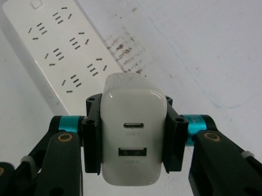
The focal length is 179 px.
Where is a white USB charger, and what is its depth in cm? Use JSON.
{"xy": [133, 135], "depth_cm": 8.3}
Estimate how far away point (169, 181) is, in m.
0.237
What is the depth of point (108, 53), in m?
0.226
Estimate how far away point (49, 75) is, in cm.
22.6
